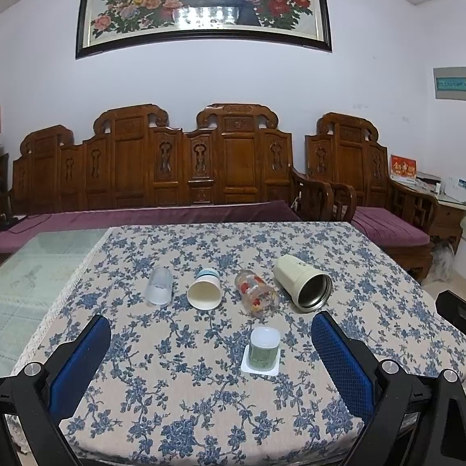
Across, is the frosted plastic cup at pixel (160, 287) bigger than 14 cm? no
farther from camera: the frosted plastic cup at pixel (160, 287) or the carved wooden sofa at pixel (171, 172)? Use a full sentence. From the camera's viewpoint, the farther of the frosted plastic cup at pixel (160, 287) and the carved wooden sofa at pixel (171, 172) is the carved wooden sofa.
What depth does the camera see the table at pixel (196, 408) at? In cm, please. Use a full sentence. Measured from the camera, the table at pixel (196, 408) is 30.7 cm away.
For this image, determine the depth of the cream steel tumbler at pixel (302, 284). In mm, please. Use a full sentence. Seen from the camera, the cream steel tumbler at pixel (302, 284) lies at a depth of 462 mm.
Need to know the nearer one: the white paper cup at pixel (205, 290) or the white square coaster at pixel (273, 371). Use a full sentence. Comparing the white paper cup at pixel (205, 290) and the white square coaster at pixel (273, 371), the smaller distance from the camera belongs to the white square coaster.
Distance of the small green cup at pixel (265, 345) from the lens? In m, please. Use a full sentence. In camera coordinates, the small green cup at pixel (265, 345) has a depth of 0.348 m.
